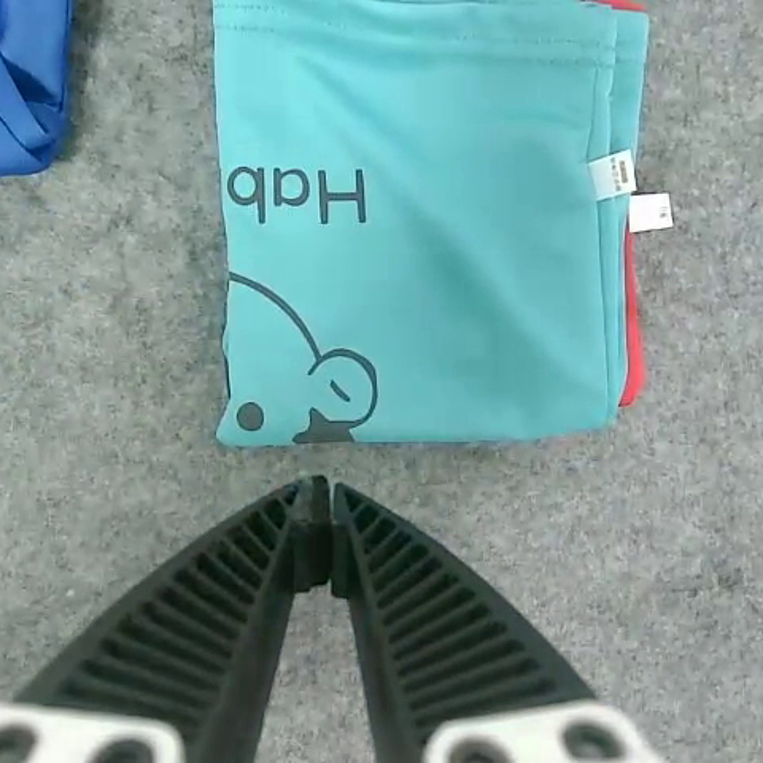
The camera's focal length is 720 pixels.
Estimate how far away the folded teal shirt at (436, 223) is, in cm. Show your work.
Real span ≈ 14.0 cm
Opposite edges: (224, 223), (627, 223)
Span in pixels = 627 - 224 = 403 px
Distance = focal length · real span / span in pixels = 720 · 14.0 / 403 = 25.0 cm
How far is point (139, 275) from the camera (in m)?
0.270
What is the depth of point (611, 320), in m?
0.249
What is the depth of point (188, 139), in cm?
27.1
